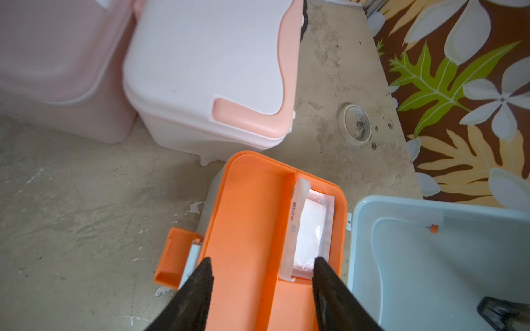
whats the distance to the gauze at (311, 229) from the gripper fingers
Report lengths in cm. Reply in plain English.
Something like 14.8 cm.
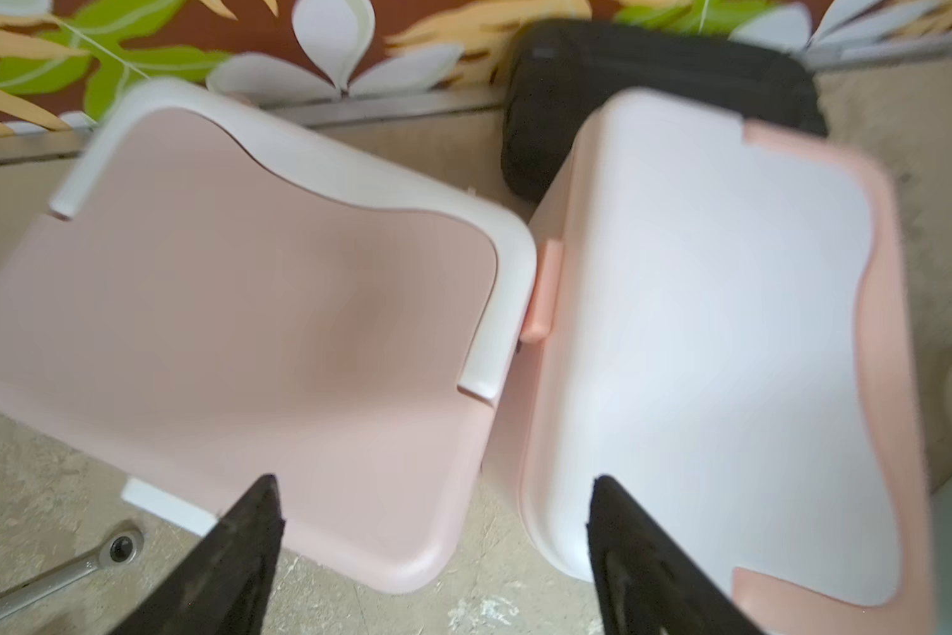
whats the distance to the pink kit at (238, 306) from the gripper fingers
Report lengths in cm. Reply in plain English.
Something like 11.4 cm.
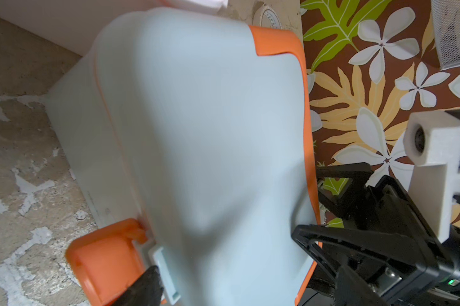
whats the distance to the orange latch at (104, 267) from the gripper fingers
Report lengths in cm. Reply in plain English.
Something like 6.9 cm.
